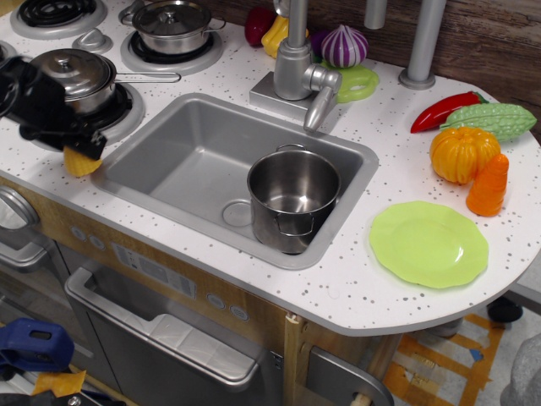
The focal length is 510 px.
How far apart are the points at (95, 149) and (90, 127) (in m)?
0.03
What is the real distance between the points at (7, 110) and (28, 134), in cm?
7.3
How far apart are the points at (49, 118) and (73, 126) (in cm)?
3.0
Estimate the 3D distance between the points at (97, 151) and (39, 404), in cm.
34.0
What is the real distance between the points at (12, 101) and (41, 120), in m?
0.04
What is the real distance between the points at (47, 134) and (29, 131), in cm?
1.9
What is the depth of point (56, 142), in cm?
51.6
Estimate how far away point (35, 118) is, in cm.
44.7
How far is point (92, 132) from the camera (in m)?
0.47
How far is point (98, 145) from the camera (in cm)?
50.8
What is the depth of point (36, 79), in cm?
44.0
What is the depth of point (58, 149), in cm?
52.0
